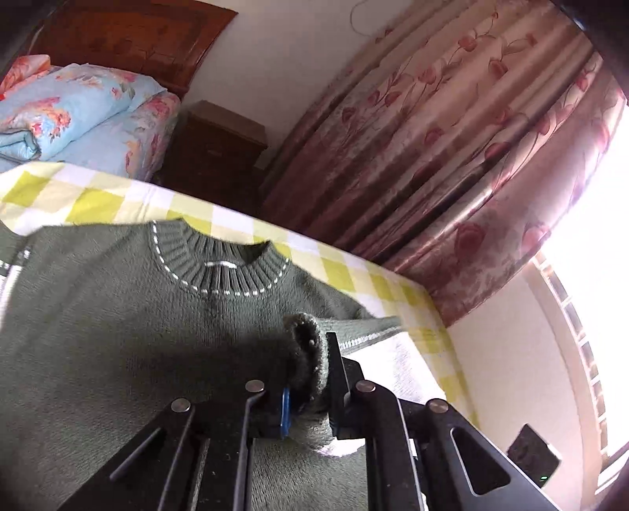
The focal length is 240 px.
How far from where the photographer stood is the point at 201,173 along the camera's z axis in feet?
3.765

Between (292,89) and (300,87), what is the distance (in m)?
0.052

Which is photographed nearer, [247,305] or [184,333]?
[184,333]

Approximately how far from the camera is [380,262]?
1.929 ft

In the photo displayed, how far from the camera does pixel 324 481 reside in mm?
148

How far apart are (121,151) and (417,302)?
927 millimetres

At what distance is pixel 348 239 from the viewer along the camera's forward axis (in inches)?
28.74

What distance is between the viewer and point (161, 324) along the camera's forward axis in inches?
6.14

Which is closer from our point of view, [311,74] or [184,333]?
[184,333]

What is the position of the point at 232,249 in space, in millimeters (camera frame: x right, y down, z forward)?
(-84, -27, 253)

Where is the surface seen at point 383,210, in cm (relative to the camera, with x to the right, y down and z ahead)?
(20.8, -18.0, 63.9)

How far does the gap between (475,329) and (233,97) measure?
64.17 inches

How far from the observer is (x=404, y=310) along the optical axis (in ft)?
1.448

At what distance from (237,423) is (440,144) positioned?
0.708m

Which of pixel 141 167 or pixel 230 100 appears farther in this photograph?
pixel 230 100

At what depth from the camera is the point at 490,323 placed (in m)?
0.432

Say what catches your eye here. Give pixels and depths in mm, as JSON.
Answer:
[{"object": "ribbed collar", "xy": [220, 263], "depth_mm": 225}, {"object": "curtain", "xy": [452, 157], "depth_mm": 473}]

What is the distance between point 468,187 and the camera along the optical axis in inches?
16.79
